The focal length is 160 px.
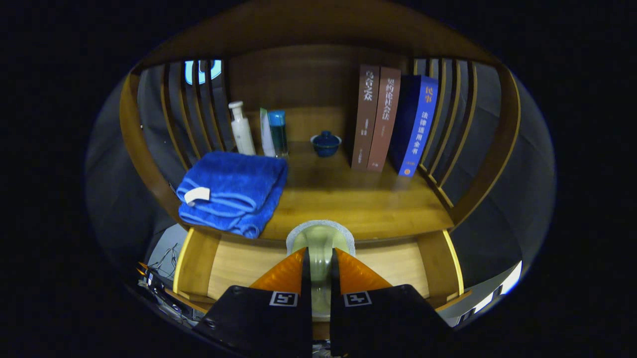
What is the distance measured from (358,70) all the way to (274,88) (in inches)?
8.81

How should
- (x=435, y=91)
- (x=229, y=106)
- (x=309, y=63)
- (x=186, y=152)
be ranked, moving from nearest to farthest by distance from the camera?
(x=435, y=91), (x=186, y=152), (x=229, y=106), (x=309, y=63)

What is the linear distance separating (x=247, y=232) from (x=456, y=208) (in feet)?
1.16

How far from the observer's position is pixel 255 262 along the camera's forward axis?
286 millimetres

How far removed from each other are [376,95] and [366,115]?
1.93 inches

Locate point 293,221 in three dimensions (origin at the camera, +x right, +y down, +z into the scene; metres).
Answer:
(-0.045, 0.064, 0.248)

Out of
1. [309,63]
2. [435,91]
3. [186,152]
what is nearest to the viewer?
[435,91]

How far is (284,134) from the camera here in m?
0.35

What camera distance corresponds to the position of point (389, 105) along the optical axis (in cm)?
24.3

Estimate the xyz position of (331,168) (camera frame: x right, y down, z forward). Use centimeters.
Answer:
(1.9, -4.3, 36.2)

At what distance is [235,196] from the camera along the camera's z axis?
210 mm

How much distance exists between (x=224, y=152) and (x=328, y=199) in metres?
0.23

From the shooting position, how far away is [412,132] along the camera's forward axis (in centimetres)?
26.4

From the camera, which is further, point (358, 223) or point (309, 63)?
point (309, 63)

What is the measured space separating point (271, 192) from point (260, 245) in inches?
6.22

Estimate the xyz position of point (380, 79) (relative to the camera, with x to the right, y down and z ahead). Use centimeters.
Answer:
(10.1, -21.1, 21.1)

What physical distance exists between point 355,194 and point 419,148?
0.573ft

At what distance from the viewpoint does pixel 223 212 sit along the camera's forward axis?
0.667ft

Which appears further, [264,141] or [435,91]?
[264,141]

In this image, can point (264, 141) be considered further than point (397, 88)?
Yes

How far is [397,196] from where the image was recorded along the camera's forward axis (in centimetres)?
28.9

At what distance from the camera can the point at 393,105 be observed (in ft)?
0.79

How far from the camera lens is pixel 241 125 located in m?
0.31
